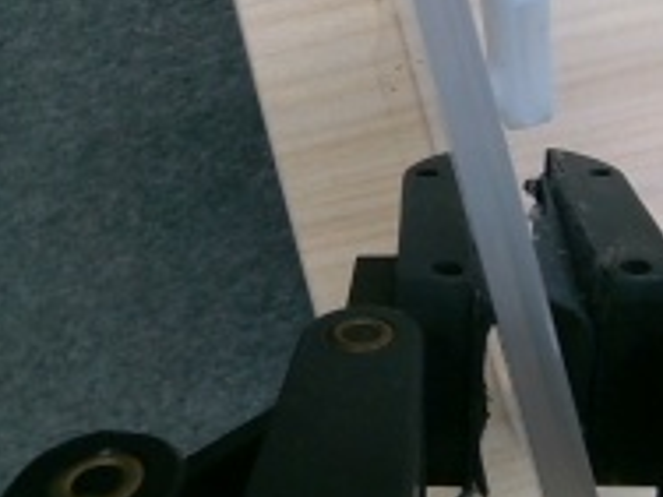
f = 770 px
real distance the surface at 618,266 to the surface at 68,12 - 32in
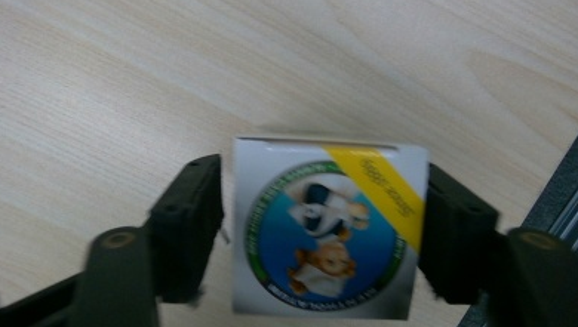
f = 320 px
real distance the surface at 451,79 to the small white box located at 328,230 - 3in
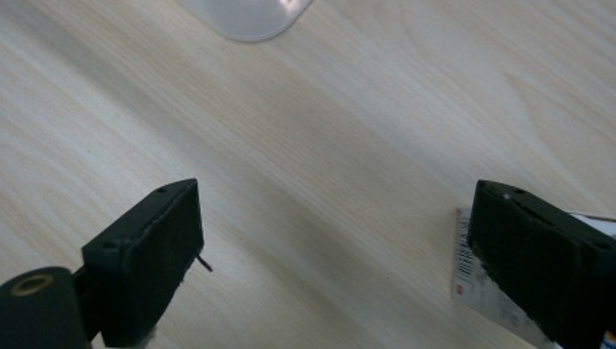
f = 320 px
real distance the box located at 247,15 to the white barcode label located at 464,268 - 7in
